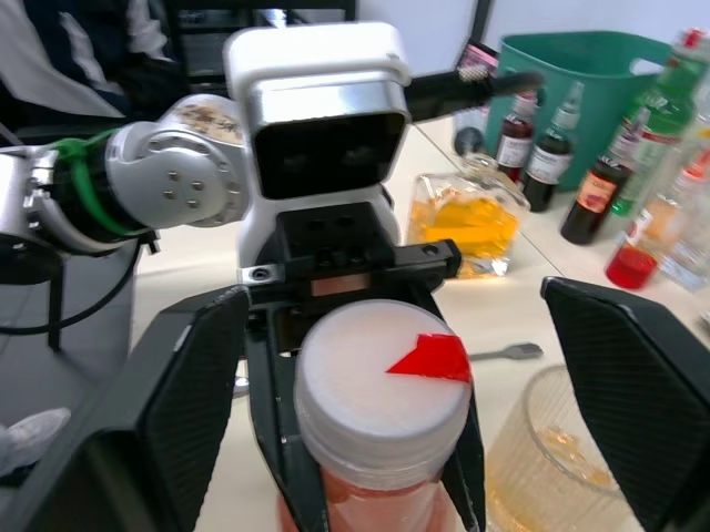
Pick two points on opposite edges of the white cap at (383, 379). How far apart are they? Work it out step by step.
Actual size ≈ 4.3 cm
Edge pixels: (383, 300), (383, 489)
Size in the image = 489 - 300 = 189 px
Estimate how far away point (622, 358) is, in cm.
7.4
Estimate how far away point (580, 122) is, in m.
0.470
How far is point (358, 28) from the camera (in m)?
0.107
